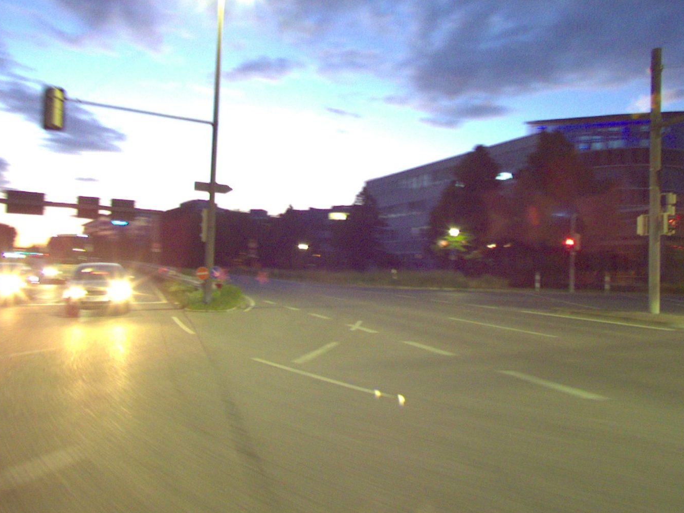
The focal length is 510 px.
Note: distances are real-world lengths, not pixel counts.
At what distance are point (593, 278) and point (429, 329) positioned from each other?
117 ft

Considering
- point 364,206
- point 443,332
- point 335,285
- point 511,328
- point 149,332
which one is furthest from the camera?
point 364,206

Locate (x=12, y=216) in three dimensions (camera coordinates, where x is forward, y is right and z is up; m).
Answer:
(48.63, -32.57, 3.89)

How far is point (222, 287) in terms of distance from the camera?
20.5 m

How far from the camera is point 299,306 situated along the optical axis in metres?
19.8

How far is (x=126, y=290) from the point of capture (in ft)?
50.0

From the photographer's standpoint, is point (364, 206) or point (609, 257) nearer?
point (609, 257)

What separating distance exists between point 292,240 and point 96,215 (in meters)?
29.6

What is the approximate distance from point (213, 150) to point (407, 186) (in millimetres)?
60929

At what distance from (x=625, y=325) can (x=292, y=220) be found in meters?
66.0

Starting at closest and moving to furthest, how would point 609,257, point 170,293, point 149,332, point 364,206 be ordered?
point 149,332 → point 170,293 → point 609,257 → point 364,206

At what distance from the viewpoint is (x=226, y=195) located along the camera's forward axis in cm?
1759

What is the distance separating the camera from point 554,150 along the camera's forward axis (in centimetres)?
4096

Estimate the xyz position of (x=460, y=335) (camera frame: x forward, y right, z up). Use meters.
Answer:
(11.60, 2.62, -1.72)

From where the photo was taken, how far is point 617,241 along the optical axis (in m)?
42.9

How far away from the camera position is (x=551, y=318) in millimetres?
15876

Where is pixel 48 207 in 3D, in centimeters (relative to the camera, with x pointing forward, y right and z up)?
(4915, -2922, 476)

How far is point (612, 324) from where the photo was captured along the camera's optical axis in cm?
1423

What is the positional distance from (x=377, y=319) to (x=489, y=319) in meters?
3.34

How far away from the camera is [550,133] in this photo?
4221cm

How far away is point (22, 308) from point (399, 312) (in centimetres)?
1315

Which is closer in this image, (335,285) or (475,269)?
(335,285)

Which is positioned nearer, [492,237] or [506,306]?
[506,306]
